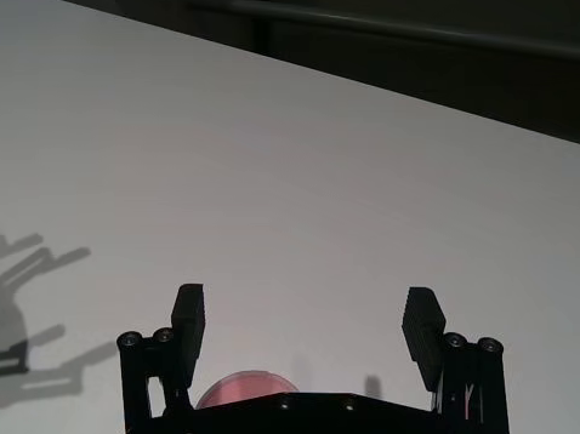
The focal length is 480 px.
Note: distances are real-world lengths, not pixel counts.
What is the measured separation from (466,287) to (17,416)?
295 millimetres

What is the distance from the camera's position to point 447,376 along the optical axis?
13.6 cm

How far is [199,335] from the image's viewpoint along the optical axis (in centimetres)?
16.0

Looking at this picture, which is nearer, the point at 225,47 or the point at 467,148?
the point at 467,148

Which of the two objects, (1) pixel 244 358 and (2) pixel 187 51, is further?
(2) pixel 187 51

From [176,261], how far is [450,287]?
0.190m

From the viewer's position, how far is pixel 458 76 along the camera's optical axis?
0.871 meters

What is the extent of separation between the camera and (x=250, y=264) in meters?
0.334

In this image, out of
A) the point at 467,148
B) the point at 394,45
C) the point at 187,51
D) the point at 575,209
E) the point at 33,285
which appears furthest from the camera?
the point at 394,45

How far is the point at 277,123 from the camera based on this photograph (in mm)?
415

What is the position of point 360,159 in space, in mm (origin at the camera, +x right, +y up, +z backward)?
(57, 46, -388)

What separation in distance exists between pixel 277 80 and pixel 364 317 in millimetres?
242

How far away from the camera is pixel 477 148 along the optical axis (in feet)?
1.285

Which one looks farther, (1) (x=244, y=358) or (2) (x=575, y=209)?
(2) (x=575, y=209)

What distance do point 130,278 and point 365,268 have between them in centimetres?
16.4

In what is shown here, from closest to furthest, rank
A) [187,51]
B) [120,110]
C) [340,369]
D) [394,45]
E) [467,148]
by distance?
[340,369]
[467,148]
[120,110]
[187,51]
[394,45]

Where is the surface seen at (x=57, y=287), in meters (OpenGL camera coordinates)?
(-0.163, -0.050, -0.327)

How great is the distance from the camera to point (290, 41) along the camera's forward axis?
973 millimetres

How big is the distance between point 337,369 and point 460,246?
12.5cm

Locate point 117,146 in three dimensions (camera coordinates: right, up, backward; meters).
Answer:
(-0.147, 0.060, -0.405)

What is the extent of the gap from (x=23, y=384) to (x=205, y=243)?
0.148 meters

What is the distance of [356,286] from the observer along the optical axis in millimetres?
323

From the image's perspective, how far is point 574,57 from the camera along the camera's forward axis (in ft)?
2.133
